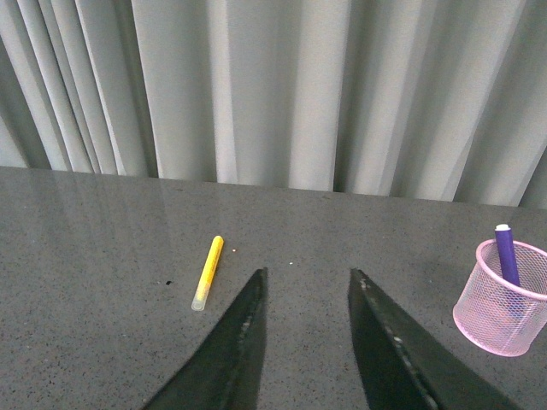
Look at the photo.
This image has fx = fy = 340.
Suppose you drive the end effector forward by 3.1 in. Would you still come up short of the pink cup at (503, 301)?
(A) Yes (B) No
A
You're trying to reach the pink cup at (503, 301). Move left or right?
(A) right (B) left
A
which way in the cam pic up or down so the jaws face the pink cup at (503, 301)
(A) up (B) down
B
